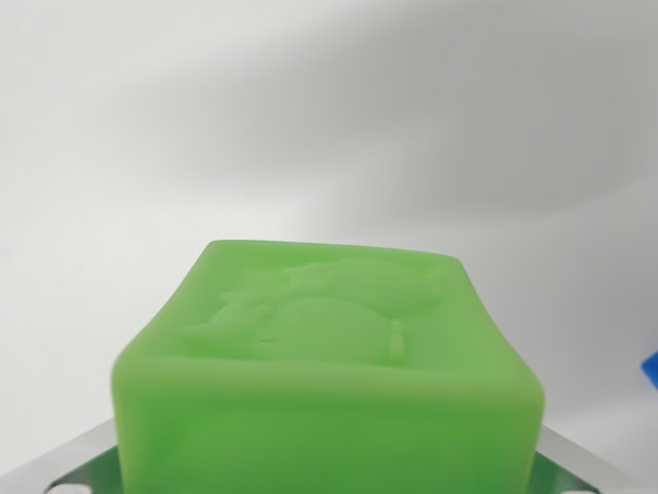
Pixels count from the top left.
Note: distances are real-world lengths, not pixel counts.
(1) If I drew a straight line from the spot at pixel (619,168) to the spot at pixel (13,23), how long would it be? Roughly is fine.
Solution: 10 inches
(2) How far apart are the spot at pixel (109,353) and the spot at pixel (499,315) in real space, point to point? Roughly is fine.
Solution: 7 inches
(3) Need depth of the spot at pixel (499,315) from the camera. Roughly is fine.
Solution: 9 inches
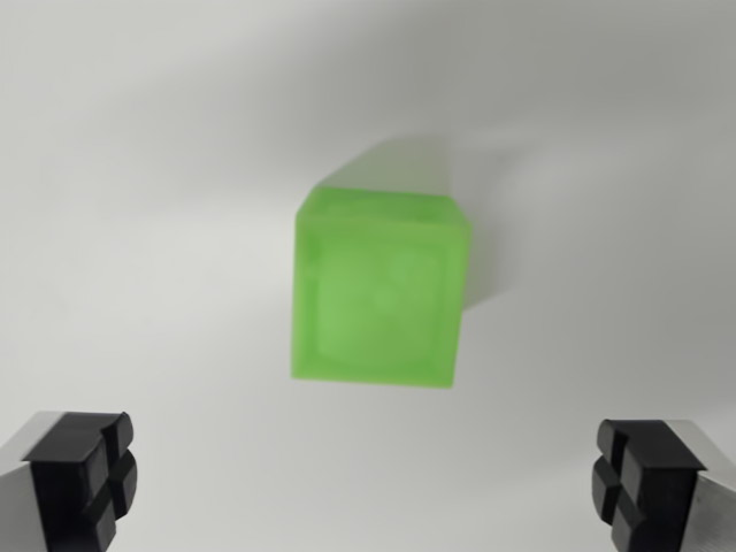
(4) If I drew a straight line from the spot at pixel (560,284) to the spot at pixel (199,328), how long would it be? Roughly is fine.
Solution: 6 inches
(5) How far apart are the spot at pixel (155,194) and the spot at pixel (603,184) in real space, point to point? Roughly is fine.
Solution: 7 inches
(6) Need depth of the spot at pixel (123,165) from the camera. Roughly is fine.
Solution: 9 inches
